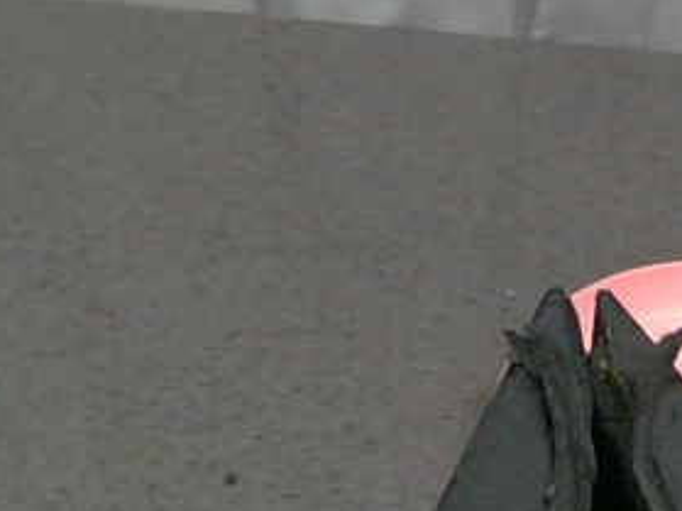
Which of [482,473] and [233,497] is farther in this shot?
[233,497]

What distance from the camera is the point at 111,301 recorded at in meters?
0.50

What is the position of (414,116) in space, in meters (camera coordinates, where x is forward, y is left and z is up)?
(0.616, -0.047, 0.089)

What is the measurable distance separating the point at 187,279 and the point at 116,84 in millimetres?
199

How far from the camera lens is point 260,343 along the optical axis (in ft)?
1.56

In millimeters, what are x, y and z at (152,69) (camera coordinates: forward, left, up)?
(663, 124, 125)

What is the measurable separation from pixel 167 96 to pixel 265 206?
5.28 inches

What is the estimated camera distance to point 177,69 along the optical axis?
66.2 cm

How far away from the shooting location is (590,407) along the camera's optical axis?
84mm

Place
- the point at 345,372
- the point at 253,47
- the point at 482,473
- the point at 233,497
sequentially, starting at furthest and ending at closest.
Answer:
the point at 253,47, the point at 345,372, the point at 233,497, the point at 482,473

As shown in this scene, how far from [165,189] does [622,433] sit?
1.659 ft

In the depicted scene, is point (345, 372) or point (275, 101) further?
point (275, 101)

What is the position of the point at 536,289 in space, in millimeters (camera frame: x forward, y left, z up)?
(492, -99, -17)

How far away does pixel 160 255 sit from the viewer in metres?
0.52

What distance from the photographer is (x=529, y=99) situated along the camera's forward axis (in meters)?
0.63

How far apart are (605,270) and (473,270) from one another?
0.227ft

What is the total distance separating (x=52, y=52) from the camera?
68.1 cm

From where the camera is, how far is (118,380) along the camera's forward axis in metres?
0.46

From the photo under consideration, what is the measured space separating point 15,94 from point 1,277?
0.579 ft

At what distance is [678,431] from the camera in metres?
0.08

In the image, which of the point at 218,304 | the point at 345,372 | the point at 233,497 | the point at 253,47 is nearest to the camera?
the point at 233,497

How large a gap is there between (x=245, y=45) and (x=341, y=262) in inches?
9.39
